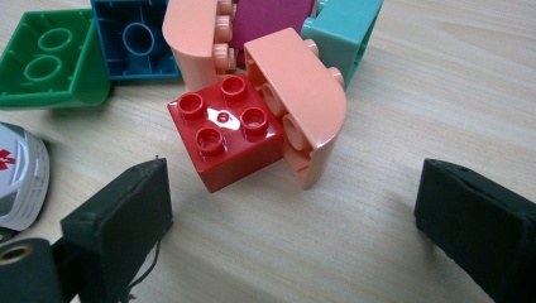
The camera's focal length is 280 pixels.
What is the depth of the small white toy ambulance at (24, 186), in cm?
10.2
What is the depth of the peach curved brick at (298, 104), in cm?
8.9
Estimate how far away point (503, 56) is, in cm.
13.5
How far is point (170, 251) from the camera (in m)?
0.093
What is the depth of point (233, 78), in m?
0.099
